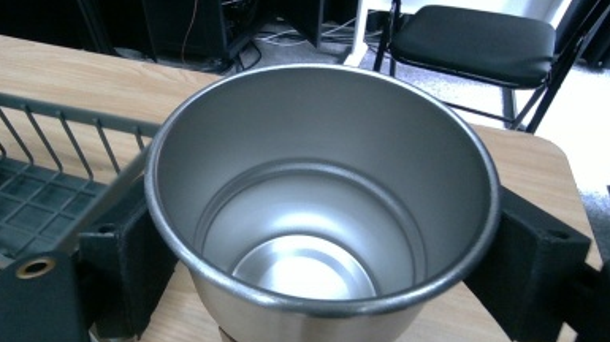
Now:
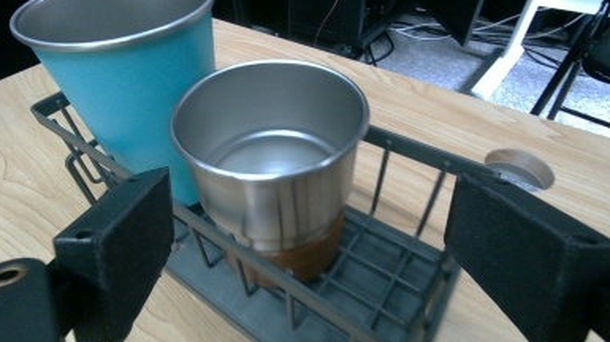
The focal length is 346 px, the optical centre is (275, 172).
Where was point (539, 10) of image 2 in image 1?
[371, 12]
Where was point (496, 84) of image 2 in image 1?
hidden
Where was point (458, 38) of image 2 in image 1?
[311, 41]
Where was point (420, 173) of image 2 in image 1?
hidden
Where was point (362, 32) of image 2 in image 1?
[227, 43]
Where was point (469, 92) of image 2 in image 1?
hidden
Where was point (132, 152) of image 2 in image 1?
out of view
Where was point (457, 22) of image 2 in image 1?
[308, 27]
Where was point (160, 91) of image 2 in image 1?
out of view
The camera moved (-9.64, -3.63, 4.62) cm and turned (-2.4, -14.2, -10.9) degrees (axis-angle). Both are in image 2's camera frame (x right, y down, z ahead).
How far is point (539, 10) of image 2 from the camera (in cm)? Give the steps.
In image 1: (371, 12)
Lens distortion: small
Without the rotation = (371, 12) rotated by (2.4, 14.2, 10.9) degrees = (511, 6)
Shift in x = 511 - 539 = -28 px
Pixels from centre = 511 - 275 = 236 px
Depth = (focal length * move right - pixels from centre * move ahead) / shift = (346 * (-9.64) - 236 * 4.62) / (-28) = (-3335.44 - 1090.32) / (-28) = -4425.76 / (-28) = 158.1 cm
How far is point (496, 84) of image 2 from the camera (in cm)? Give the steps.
In image 1: hidden, so can't triangulate
Depth by eye ~ 139.8 cm
